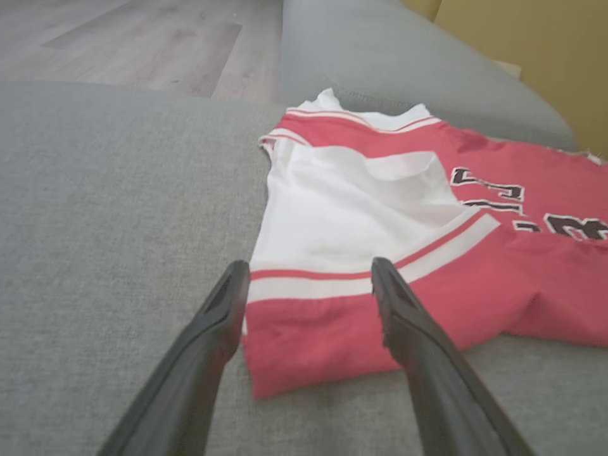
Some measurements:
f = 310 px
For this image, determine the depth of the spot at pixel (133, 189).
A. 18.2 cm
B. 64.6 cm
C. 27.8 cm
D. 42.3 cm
A. 18.2 cm

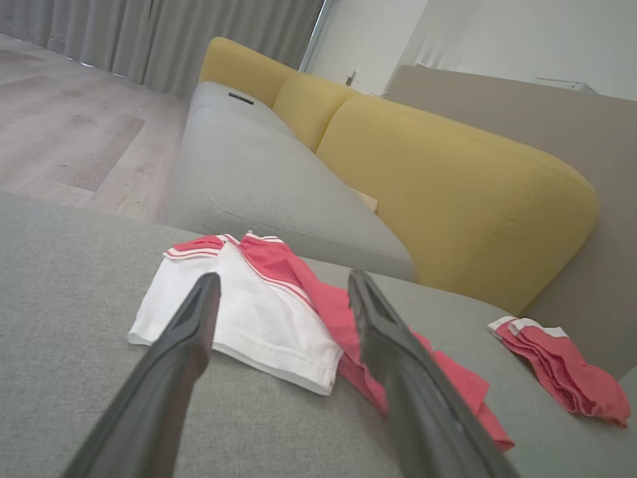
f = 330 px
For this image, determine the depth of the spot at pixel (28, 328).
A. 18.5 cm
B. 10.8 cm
A. 18.5 cm

